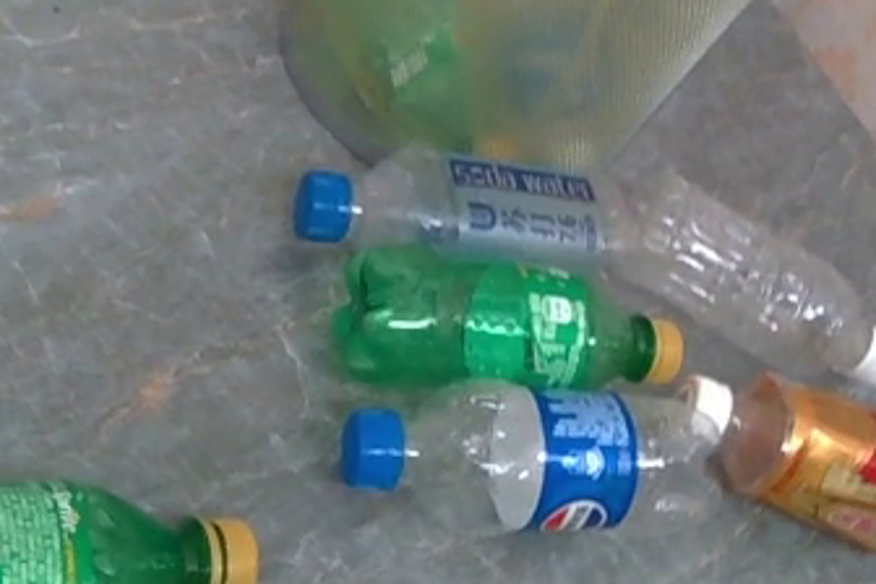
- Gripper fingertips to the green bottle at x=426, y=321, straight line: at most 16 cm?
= no
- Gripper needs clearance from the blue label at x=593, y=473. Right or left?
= left
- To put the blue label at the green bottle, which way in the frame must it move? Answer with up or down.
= up
